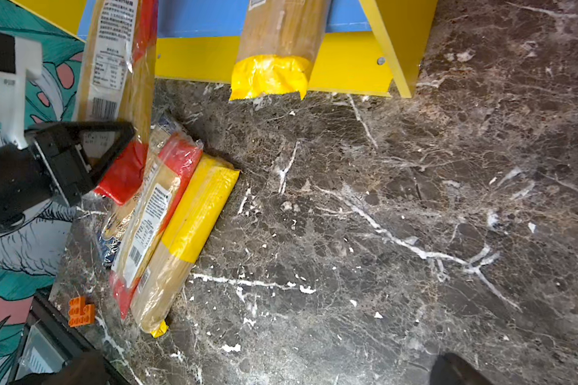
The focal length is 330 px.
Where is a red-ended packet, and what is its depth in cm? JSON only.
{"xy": [172, 165], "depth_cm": 50.0}
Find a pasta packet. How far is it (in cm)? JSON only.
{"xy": [116, 81], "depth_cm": 34.9}
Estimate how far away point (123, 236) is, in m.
0.549
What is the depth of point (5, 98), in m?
0.279
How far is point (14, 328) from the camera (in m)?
0.719
